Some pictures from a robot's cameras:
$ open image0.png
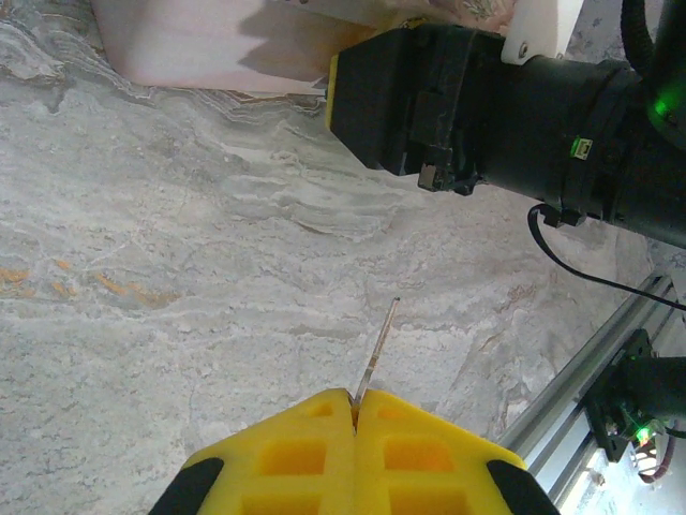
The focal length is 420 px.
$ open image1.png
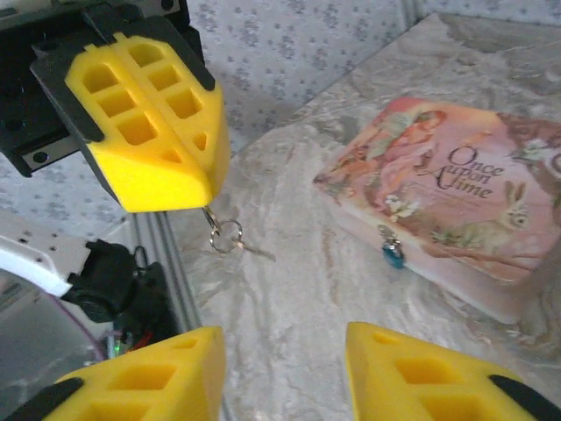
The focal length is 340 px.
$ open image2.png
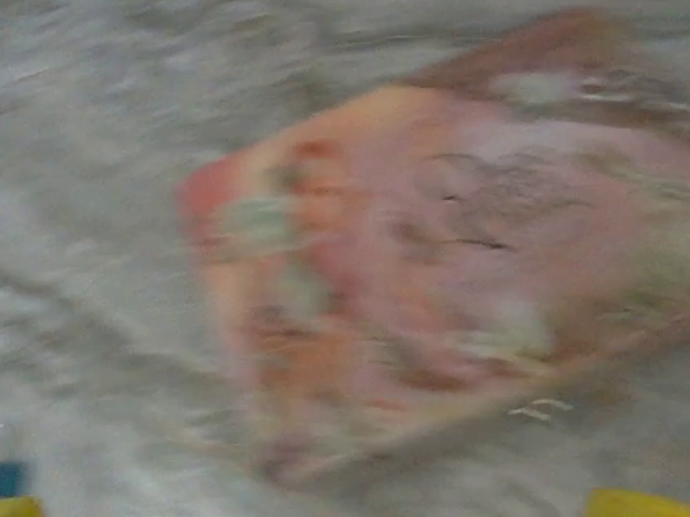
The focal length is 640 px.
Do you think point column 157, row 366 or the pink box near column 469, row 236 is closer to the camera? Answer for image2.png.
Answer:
pink box near column 469, row 236
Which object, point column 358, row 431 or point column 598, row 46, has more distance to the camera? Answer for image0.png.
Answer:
point column 598, row 46
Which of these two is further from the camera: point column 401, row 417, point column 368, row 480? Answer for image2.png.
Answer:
point column 368, row 480
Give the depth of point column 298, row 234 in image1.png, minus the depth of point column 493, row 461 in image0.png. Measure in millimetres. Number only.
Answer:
436
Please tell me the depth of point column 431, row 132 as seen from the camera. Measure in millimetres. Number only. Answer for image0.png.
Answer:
166
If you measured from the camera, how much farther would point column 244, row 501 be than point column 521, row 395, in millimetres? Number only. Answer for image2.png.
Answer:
82
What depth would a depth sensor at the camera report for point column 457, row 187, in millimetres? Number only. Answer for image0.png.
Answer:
184
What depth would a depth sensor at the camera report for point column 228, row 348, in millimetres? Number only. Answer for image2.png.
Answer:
295
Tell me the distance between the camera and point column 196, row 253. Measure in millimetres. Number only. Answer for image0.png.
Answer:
192
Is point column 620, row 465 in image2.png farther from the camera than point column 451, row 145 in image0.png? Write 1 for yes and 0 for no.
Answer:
1
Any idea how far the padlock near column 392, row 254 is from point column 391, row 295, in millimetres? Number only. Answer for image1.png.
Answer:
50
